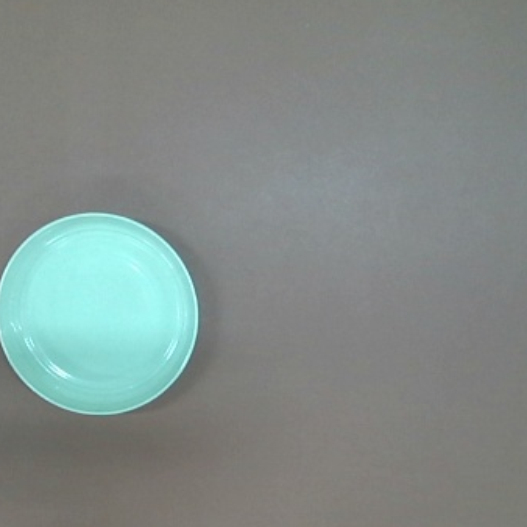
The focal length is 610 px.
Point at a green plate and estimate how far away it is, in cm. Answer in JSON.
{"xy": [95, 314], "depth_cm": 61.1}
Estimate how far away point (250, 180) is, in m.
0.593
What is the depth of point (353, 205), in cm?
59.5
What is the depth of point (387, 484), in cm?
64.1
